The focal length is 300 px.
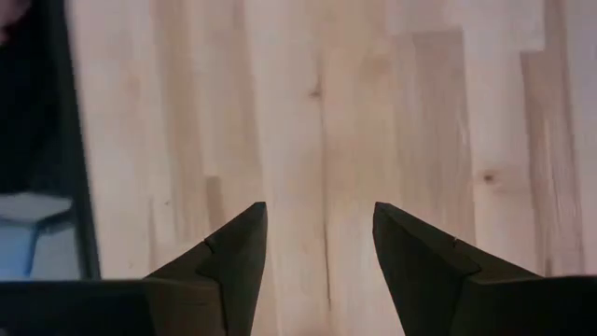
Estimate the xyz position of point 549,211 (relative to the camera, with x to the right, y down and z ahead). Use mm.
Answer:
(155, 27, 183)

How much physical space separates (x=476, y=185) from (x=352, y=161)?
3.09 inches

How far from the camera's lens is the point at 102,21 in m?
0.227

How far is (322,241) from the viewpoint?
0.211 meters

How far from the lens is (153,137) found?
0.228m

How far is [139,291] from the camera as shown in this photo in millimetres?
35

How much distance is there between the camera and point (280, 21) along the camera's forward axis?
20.3 cm

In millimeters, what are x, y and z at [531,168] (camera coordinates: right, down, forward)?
(142, 1, 182)

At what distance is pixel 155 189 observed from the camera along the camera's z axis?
23.2cm

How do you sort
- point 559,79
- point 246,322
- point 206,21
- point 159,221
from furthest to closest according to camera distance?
point 159,221 → point 206,21 → point 559,79 → point 246,322

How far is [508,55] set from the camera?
0.179m

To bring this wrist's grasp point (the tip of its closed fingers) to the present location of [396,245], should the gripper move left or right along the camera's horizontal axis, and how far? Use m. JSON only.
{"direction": "right", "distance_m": 0.018}

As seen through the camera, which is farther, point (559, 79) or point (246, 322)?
point (559, 79)

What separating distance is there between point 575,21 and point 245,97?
0.662 feet

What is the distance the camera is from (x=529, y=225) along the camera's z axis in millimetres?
187

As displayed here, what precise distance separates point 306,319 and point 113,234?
0.166m

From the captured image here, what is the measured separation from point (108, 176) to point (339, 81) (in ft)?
0.628

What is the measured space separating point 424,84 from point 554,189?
0.329ft

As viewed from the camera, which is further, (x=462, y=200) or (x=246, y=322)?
(x=462, y=200)

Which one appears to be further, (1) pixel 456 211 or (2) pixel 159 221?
(2) pixel 159 221

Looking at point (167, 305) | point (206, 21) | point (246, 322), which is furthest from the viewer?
point (206, 21)

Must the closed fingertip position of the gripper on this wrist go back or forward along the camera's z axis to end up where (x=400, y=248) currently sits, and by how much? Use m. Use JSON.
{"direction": "back", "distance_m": 0.026}

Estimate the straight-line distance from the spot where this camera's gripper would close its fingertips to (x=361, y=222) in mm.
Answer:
103

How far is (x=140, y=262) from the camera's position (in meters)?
0.241

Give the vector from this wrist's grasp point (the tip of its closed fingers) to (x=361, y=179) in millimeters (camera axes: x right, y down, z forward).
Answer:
(32, -10, 92)

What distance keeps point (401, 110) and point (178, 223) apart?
180 mm

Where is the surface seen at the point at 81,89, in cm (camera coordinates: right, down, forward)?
(-16.9, -6.1, 23.6)
